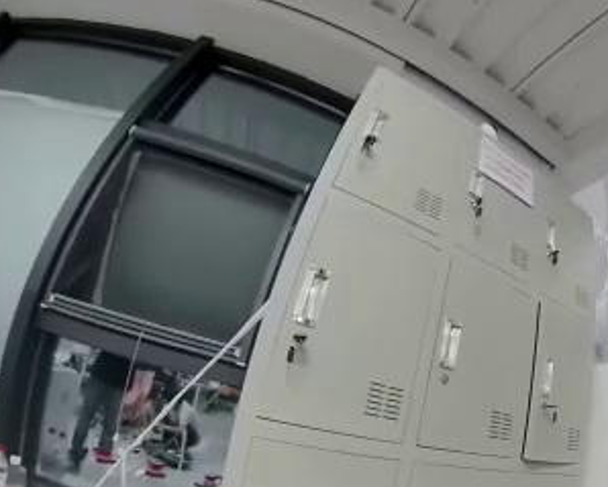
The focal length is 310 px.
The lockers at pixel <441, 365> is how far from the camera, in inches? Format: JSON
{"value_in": 20.8}
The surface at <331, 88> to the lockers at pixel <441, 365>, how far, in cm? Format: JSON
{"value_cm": 173.5}
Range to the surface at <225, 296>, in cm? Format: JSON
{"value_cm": 132.4}
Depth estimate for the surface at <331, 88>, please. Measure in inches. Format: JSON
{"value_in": 72.6}
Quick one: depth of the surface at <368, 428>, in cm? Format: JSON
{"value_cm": 46.2}
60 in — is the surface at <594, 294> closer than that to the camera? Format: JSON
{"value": true}
